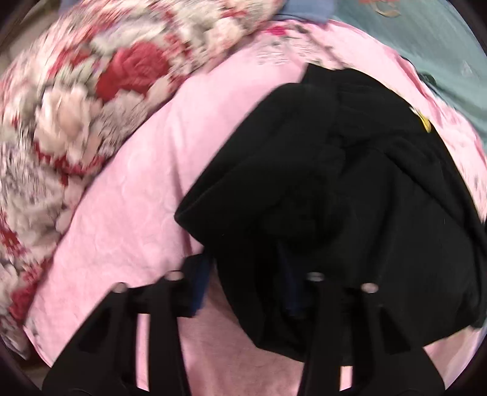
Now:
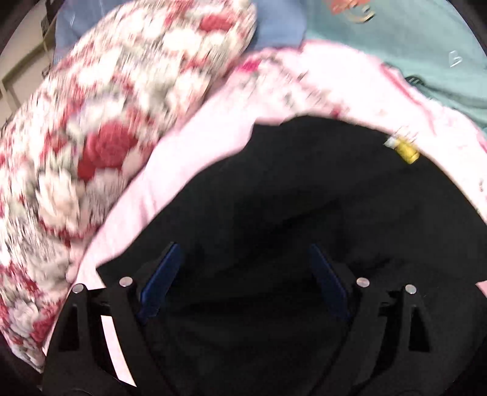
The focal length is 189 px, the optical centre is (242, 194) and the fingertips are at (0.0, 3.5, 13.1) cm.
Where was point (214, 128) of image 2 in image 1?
[251, 71]
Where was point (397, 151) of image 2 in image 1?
[419, 117]
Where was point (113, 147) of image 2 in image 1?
[145, 68]
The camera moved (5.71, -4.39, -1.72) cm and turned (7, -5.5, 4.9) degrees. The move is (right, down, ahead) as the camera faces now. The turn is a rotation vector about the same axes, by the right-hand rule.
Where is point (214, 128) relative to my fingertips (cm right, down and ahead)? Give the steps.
Same point in image 1: (251, 71)
Lens distortion: large, but it mostly cancels out here
Corrected for the turn = (251, 71) rotated by (-7, 5.5, -4.9) degrees = (259, 100)
Shift in x = 259 - 214 = 45 px
Pixels from centre = 259 - 242 = 17 px
Depth = (focal length · move right - pixels from centre · move ahead) / shift = (189 · 5.71 - 17 · (-1.72)) / 45 = (1079.19 - (-29.24)) / 45 = 1108.43 / 45 = 24.6 cm
Right of the camera ≈ -4.0 cm
Down from the camera ≈ -9.0 cm
From the fingertips = (right, down, depth) - fingertips = (-4.0, -9.0, 24.6) - (0.0, 3.5, 13.1) = (-4.0, -12.5, 11.5) cm
Between the fingers? no
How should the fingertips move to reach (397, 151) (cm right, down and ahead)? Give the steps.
Same point in image 1: (419, 117)
Lens distortion: too large to triangulate
Depth by eye ≈ 16.7 cm
Right of the camera ≈ 18.7 cm
Down from the camera ≈ -5.2 cm
From the fingertips = (right, down, depth) - fingertips = (18.7, -5.2, 16.7) - (0.0, 3.5, 13.1) = (18.7, -8.7, 3.6) cm
Between the fingers? no
